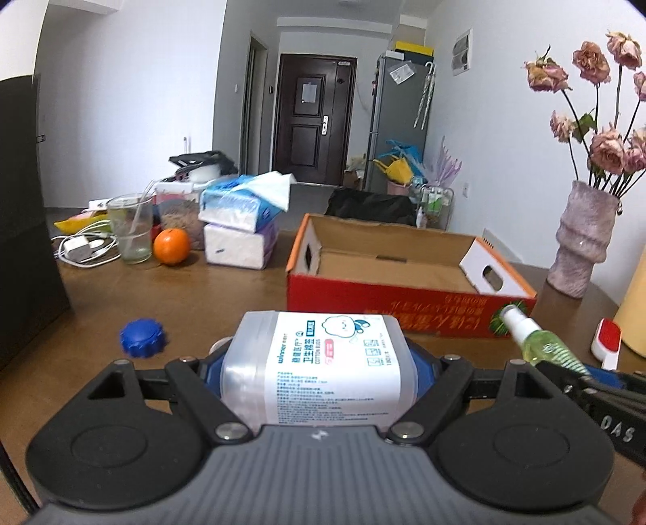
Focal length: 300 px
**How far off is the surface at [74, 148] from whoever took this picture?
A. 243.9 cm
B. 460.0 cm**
A

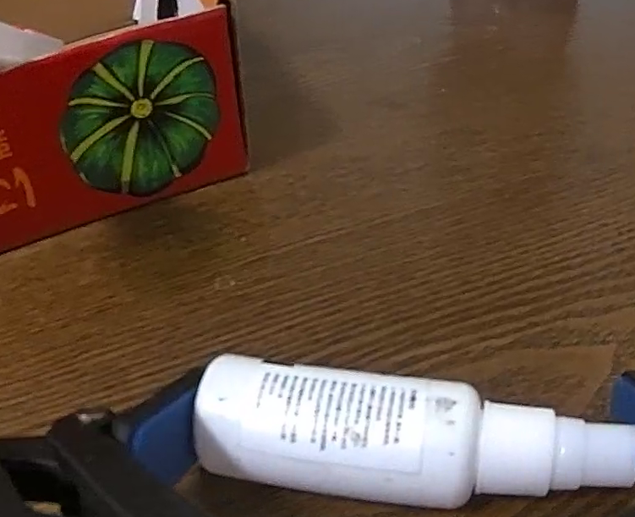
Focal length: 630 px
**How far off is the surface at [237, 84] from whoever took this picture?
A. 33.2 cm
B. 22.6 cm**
B

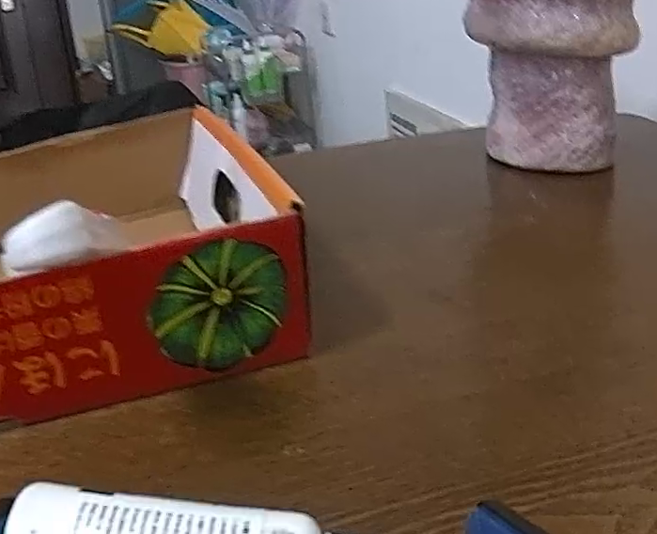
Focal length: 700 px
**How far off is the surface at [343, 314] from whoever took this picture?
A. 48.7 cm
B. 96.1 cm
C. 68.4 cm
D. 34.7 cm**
D

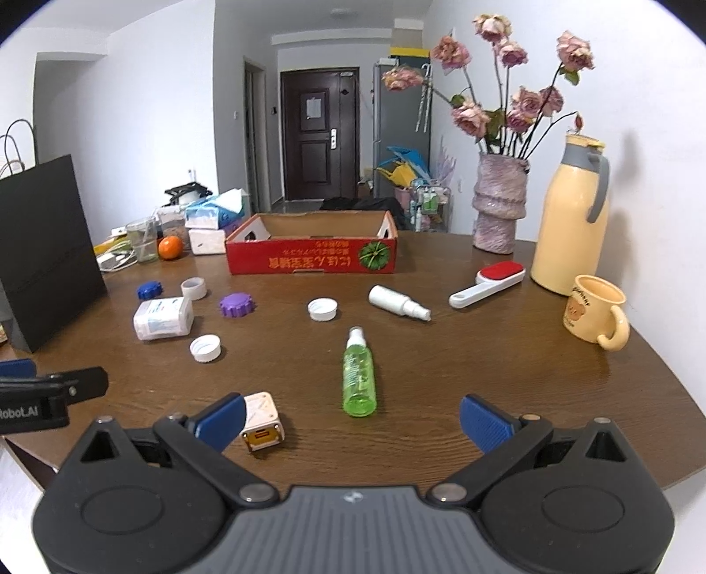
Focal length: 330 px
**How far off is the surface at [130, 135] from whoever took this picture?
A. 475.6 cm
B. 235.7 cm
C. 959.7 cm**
B

